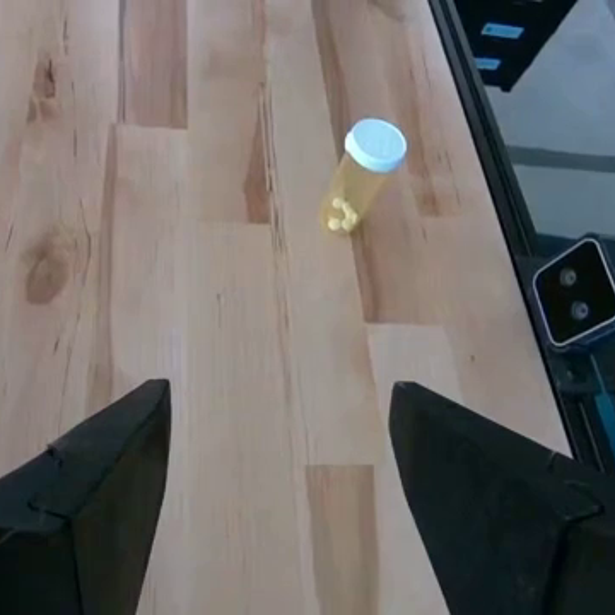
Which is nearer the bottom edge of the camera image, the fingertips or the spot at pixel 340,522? the spot at pixel 340,522
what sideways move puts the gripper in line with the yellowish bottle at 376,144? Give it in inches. right 2.0 in
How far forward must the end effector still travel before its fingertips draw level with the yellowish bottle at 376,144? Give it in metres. 0.165 m
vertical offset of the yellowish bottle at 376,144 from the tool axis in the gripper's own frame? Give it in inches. up 1.6 in
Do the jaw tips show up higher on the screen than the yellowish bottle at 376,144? no
